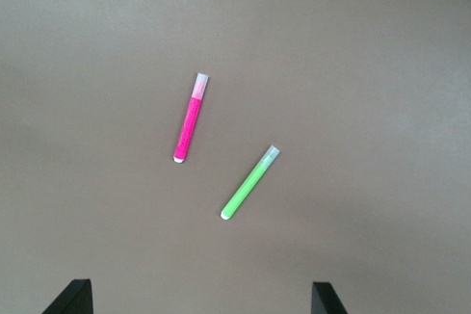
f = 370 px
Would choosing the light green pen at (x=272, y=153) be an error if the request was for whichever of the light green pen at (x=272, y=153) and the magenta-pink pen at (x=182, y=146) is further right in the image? No
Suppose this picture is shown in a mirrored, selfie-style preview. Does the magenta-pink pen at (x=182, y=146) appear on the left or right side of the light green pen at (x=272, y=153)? Right
